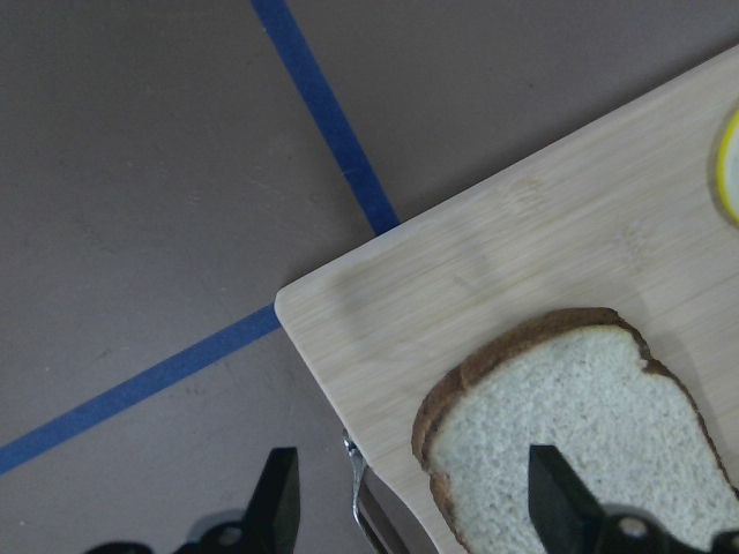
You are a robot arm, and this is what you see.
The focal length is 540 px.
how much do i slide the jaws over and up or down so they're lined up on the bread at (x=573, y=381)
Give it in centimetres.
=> 5.8 centimetres to the right; 1.9 centimetres up
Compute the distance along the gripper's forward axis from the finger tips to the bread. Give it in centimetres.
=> 3.0 centimetres
